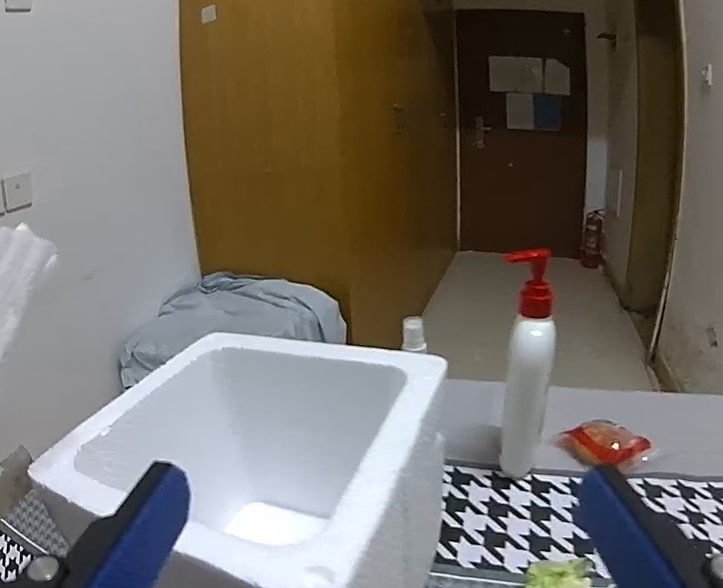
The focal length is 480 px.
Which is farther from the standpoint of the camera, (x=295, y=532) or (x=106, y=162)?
(x=106, y=162)

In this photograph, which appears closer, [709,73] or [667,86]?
[709,73]

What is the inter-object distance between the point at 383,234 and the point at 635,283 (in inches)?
66.59

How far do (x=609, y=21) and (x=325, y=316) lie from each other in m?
3.144

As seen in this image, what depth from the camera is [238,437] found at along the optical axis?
327 millimetres

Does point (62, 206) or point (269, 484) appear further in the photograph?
point (62, 206)

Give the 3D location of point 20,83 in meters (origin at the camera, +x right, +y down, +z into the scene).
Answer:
(-0.860, -0.547, 0.874)

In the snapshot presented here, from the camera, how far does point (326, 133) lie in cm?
138.6

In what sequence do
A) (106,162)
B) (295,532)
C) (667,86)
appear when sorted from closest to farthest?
(295,532) < (106,162) < (667,86)

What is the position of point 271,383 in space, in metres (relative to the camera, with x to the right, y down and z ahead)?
(-0.060, 0.058, 0.306)

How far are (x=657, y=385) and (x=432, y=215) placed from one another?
5.398 ft

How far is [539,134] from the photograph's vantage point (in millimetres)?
3439

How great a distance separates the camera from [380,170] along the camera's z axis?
1.790 m

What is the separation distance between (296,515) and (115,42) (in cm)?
143.1

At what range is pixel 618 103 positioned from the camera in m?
2.746

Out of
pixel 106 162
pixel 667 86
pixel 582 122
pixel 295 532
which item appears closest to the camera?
pixel 295 532

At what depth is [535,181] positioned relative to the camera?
11.723 ft

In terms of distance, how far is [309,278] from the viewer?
1.574 metres

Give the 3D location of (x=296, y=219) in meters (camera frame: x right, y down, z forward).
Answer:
(-0.211, -0.243, 1.518)

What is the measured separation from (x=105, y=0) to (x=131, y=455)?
1435 mm

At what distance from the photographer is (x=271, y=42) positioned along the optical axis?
1.333m

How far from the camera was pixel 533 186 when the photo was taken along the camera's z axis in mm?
3591

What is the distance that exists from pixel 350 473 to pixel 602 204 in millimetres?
3787
